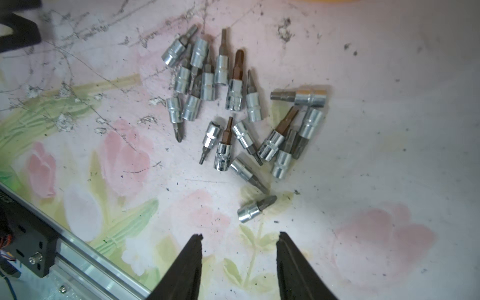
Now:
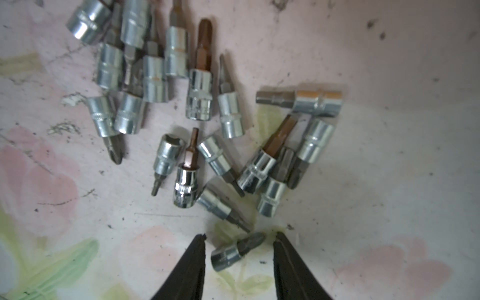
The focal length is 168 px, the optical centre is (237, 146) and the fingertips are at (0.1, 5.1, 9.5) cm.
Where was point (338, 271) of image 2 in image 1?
[337, 232]
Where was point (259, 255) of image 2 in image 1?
[273, 215]
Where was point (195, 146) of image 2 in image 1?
[230, 128]
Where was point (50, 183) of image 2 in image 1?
[133, 157]
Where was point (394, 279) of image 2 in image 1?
[386, 241]
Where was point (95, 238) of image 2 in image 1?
[157, 198]
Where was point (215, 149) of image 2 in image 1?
[243, 130]
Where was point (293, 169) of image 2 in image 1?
[297, 145]
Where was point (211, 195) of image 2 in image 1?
[239, 163]
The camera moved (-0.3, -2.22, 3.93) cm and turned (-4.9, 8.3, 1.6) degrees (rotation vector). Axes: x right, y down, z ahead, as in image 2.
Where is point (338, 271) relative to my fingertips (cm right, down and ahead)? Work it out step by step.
Match in image 1: (337, 232)
Lens distortion: small
Corrected for the turn = (337, 232) rotated by (4.9, -8.3, -1.6) degrees = (305, 207)
Parallax in y = 207 − 271 = -64 px
Pixels from centre = 207 − 146 = 61 px
Depth = (focal length × move down − pixels from centre × move ahead) / parallax = (168 × (-2.22) − 61 × 3.93) / (-64) = (-372.96 − 239.73) / (-64) = -612.69 / (-64) = 9.6 cm
Right of the camera ≈ 5.7 cm
Down from the camera ≈ 6.7 cm
Offset = (right, down, depth) − fingertips = (5.7, 6.7, 9.6) − (0.1, 5.1, 9.5) = (5.6, 1.6, 0.1) cm
Is that point where the fingertips would close? no
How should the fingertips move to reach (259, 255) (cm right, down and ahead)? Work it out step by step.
Match in image 1: (273, 215)
Lens distortion: small
Corrected for the turn = (273, 215) rotated by (4.9, -8.3, -1.6) degrees = (249, 197)
Parallax in y = 197 − 255 = -58 px
Pixels from centre = 197 − 146 = 51 px
Depth = (focal length × move down − pixels from centre × move ahead) / parallax = (168 × (-2.22) − 51 × 3.93) / (-58) = (-372.96 − 200.43) / (-58) = -573.39 / (-58) = 9.9 cm
Right of the camera ≈ 1.3 cm
Down from the camera ≈ 6.0 cm
Offset = (right, down, depth) − fingertips = (1.3, 6.0, 9.9) − (0.1, 5.1, 9.5) = (1.2, 0.9, 0.4) cm
Is that point where the fingertips would close? yes
